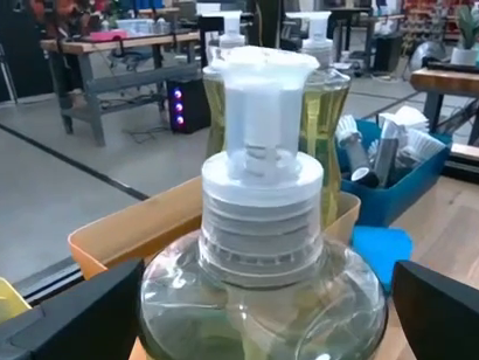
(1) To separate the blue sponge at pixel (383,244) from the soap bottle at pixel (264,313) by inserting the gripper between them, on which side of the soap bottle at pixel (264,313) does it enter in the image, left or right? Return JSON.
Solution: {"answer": "right"}
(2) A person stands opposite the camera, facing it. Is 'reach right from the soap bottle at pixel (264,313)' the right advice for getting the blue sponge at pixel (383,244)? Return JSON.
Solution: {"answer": "no"}
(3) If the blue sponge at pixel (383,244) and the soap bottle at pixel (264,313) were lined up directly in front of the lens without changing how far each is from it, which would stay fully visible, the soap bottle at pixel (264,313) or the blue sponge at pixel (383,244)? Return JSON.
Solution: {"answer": "the soap bottle"}
